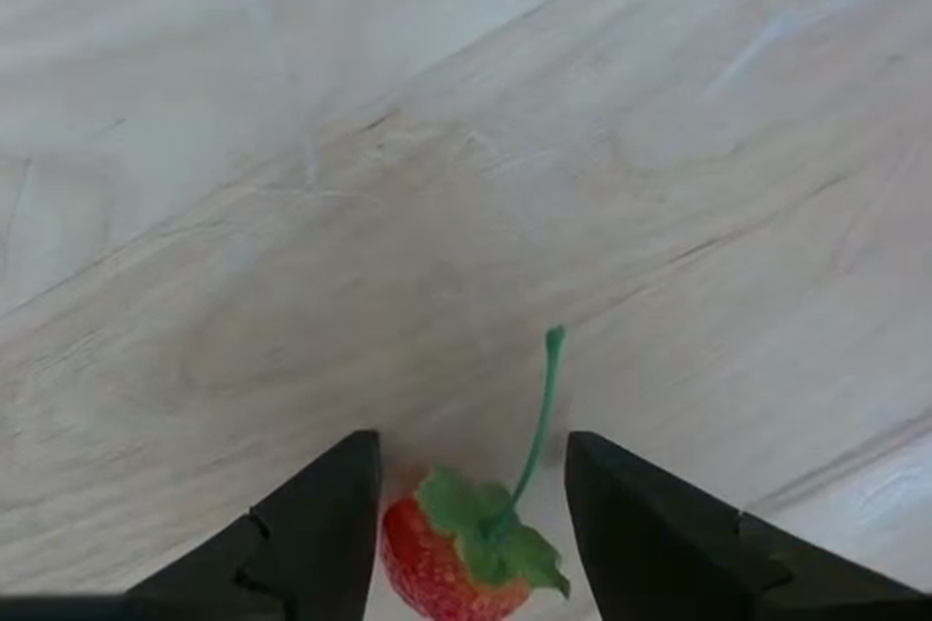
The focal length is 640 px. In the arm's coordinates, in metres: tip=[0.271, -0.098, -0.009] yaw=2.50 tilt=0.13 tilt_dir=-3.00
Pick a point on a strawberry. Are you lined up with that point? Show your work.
Strawberry: at (450, 558)
Going straight down, the gripper lands at: (473, 459)
Gap right in the image: about -0.006 m
Gap up in the image: about -0.014 m
Image right, in the arm's axes = (cos(yaw), sin(yaw)) = (cos(2.50), sin(2.50)) = (-0.801, 0.598)
Image up, in the arm's axes = (-sin(yaw), cos(yaw)) = (-0.598, -0.801)
Move = gap right * image right + gap up * image up = -0.006 * (-0.801, 0.598) + (-0.014) * (-0.598, -0.801) = (0.013, 0.008) m
New position = tip + move = (0.271, -0.098) + (0.013, 0.008) = (0.284, -0.090) m
Length of the move = sqrt(0.013^2 + 0.008^2) = 0.015 m
Lined up (within 0.02 m)? 0.015 < 0.02, so yes
